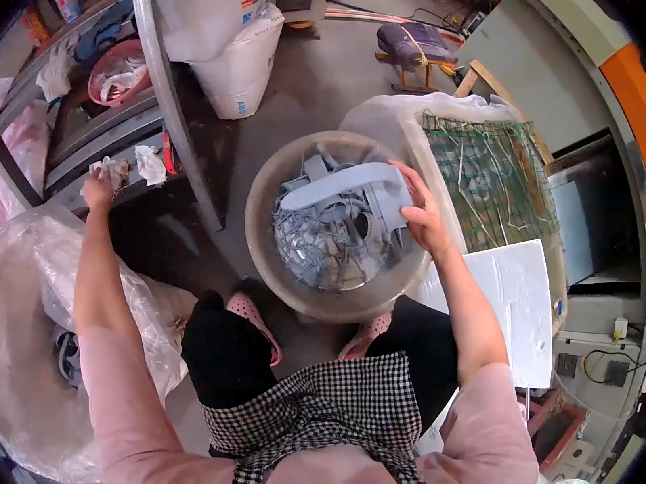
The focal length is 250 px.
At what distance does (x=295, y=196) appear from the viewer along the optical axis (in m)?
0.277

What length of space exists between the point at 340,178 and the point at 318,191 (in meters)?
0.029

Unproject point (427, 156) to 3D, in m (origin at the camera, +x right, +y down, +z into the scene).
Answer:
(0.312, -0.255, 0.663)

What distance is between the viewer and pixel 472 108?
74.9 cm

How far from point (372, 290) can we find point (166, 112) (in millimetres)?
751

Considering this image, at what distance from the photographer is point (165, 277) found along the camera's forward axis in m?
0.745

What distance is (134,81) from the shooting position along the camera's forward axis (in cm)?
43.8

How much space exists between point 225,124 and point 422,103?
70.3cm

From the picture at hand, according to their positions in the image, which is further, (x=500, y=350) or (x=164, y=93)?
(x=164, y=93)

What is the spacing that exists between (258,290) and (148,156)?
0.530 m

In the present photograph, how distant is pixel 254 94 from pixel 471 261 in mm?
865

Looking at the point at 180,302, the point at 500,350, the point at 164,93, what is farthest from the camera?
the point at 180,302

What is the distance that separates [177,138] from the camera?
446mm

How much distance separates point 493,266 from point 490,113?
0.742 meters

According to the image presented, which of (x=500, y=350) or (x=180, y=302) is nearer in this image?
(x=500, y=350)

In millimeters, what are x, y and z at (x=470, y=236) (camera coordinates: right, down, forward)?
(483, -22, 711)

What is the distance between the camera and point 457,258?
0.333 meters

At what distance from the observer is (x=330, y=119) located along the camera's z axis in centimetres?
90.9

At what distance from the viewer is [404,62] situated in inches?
32.53

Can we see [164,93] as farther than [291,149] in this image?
No

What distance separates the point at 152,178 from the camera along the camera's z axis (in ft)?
1.421

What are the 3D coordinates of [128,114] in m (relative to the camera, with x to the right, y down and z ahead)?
(-0.528, -0.358, 0.455)

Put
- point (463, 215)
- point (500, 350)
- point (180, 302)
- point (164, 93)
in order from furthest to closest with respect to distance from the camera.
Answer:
point (463, 215)
point (180, 302)
point (164, 93)
point (500, 350)
